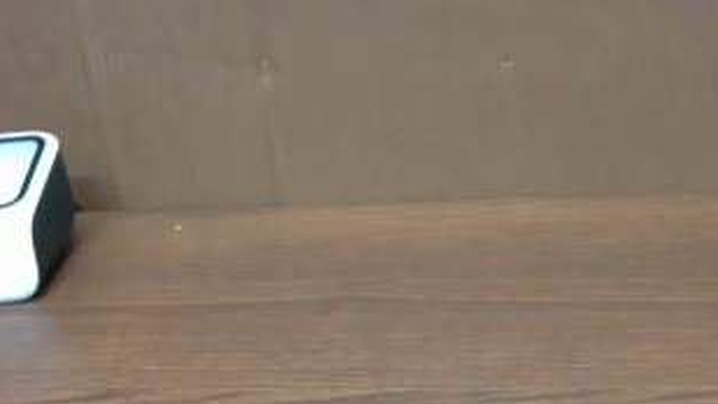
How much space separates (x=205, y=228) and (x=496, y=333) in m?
0.281

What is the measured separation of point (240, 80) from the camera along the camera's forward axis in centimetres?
61.6

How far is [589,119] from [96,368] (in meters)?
0.399

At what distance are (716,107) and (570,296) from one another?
0.217 meters

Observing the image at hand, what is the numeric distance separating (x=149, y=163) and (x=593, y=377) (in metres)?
0.421

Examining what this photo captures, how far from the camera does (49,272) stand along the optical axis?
0.574 metres

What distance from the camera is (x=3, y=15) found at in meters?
0.624

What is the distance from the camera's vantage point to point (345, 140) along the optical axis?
624 millimetres

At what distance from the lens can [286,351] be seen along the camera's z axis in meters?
0.448

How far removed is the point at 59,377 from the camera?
44.8cm

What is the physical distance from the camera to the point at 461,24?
0.573 meters

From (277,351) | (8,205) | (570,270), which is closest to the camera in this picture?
(277,351)

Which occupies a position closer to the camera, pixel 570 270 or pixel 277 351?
pixel 277 351

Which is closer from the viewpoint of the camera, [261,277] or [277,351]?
[277,351]

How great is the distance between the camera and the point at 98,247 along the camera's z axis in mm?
611

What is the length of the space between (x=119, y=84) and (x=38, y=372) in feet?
0.873

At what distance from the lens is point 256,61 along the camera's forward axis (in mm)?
607

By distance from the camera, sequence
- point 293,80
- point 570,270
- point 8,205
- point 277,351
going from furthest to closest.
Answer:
1. point 293,80
2. point 8,205
3. point 570,270
4. point 277,351

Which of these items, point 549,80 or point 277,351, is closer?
point 277,351

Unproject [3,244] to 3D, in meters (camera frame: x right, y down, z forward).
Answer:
(-0.240, 0.030, 0.521)

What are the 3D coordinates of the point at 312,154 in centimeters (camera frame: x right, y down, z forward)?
(-3.7, -3.9, 63.3)

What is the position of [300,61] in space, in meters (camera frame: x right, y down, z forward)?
(-0.045, -0.110, 0.602)

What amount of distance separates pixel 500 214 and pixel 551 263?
0.289 feet
